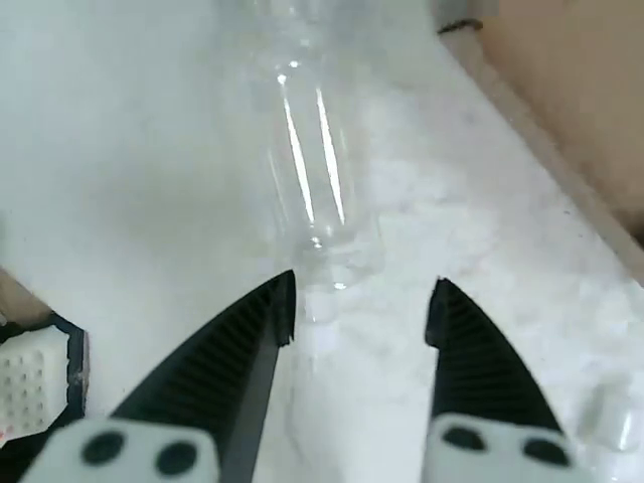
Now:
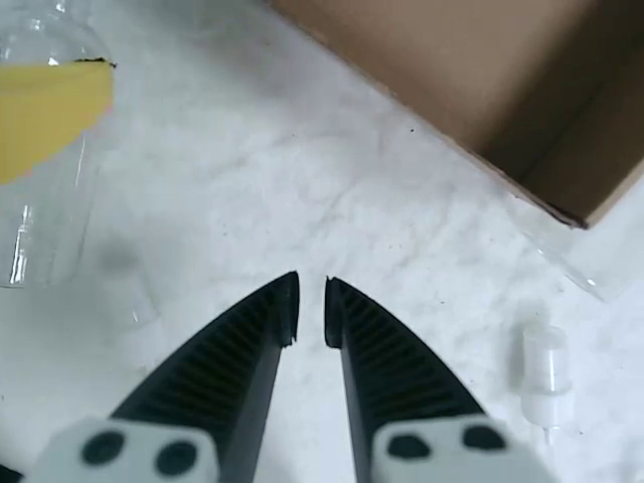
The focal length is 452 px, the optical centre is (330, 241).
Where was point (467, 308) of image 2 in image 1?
[563, 368]
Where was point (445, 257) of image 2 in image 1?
[559, 323]
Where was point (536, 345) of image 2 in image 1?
[614, 408]
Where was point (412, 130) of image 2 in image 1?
[567, 212]
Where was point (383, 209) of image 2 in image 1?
[518, 274]
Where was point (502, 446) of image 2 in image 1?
on the gripper
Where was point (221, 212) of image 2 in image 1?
[371, 251]
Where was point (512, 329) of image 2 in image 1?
[595, 388]
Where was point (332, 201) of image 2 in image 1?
[474, 259]
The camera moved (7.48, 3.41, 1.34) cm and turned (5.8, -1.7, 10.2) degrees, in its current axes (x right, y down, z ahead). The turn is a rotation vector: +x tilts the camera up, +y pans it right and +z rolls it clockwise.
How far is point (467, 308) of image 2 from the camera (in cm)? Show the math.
Match in image 1: (563, 368)
Lens distortion: small
Corrected for the turn = (563, 368) rotated by (-5.8, 1.7, -10.2) degrees = (612, 374)
Parallax in x = 612 - 467 = 145 px
Pixels from centre = 612 - 330 = 282 px
Depth = (focal length × move right - pixels from centre × move ahead) / parallax = (452 × 7.48 - 282 × 1.34) / 145 = (3380.96 - 377.88) / 145 = 3003.08 / 145 = 20.7 cm
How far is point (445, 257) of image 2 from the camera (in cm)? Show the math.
Match in image 1: (559, 323)
Lens distortion: small
Corrected for the turn = (559, 323) rotated by (-5.8, 1.7, -10.2) degrees = (596, 328)
Parallax in x = 596 - 445 = 151 px
Pixels from centre = 596 - 330 = 266 px
Depth = (focal length × move right - pixels from centre × move ahead) / parallax = (452 × 7.48 - 266 × 1.34) / 151 = (3380.96 - 356.44) / 151 = 3024.52 / 151 = 20.0 cm
